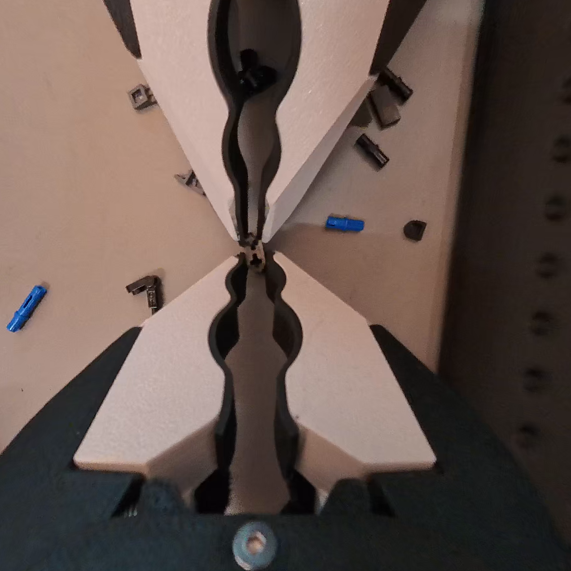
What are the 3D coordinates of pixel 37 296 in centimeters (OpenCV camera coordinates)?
(-11.3, 0.6, 15.6)

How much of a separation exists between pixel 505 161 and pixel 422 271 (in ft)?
0.168

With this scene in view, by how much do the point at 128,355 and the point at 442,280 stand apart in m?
0.135

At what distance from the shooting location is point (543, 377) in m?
0.144

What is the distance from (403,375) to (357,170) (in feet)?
0.353

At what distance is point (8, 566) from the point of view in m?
0.047

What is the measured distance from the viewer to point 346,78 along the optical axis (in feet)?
0.309

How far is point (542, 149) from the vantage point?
0.145 m

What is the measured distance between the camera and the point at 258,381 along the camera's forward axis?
0.534ft

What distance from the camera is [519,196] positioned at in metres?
0.146

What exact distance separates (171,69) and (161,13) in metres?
0.012

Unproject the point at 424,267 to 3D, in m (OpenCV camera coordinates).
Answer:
(0.060, -0.007, 0.164)

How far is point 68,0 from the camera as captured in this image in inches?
6.29

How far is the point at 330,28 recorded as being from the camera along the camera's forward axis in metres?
0.087

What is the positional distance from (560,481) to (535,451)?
14 millimetres

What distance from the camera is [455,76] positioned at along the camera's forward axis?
0.164m

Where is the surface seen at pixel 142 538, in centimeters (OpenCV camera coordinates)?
(-2.0, 3.5, 4.8)
